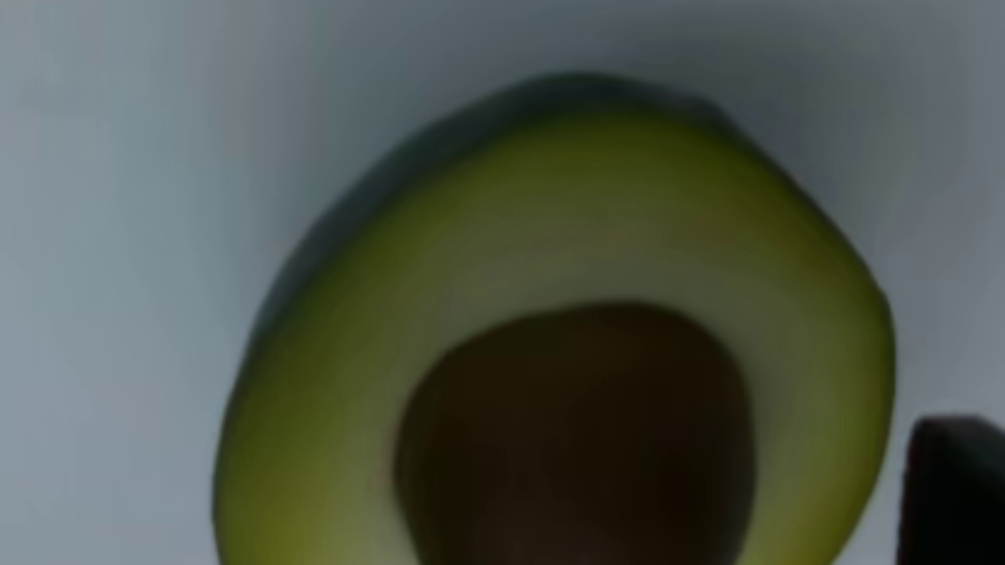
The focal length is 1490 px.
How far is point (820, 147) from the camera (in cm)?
17.6
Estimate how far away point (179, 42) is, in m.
0.181
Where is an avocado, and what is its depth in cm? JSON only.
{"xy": [553, 439], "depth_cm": 13.8}
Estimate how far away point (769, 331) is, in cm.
14.2
